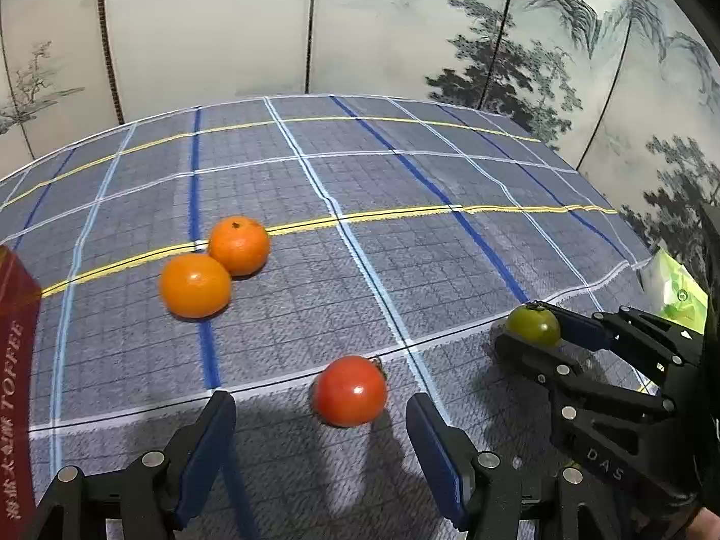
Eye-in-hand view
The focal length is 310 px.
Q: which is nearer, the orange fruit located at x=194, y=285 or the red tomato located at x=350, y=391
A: red tomato
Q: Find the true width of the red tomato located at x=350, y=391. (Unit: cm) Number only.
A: 3.2
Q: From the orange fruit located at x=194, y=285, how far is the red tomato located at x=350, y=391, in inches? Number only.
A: 3.6
